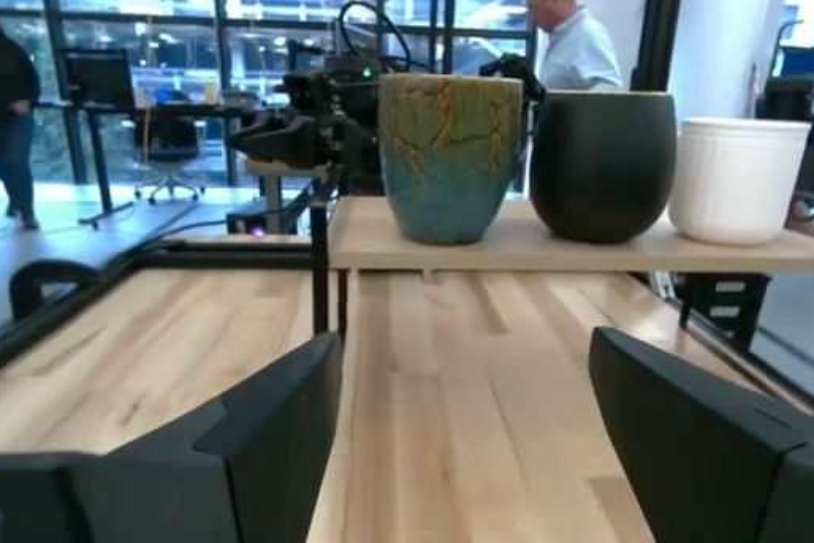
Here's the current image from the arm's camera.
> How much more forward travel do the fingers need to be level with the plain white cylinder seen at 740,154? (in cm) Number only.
28.6
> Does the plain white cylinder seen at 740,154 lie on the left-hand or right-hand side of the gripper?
right
